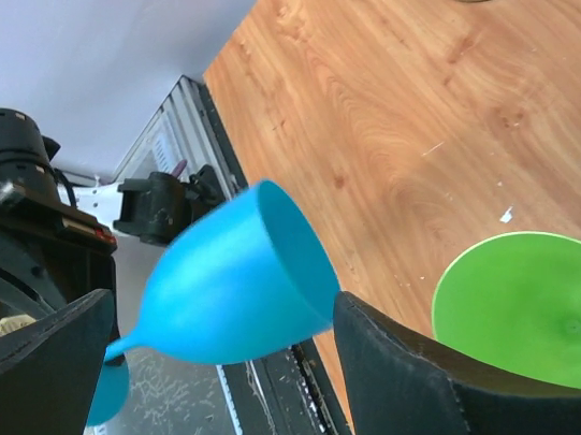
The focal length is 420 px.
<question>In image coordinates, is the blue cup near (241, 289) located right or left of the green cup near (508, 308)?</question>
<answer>Left.</answer>
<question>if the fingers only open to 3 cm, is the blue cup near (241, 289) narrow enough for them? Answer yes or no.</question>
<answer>No.</answer>
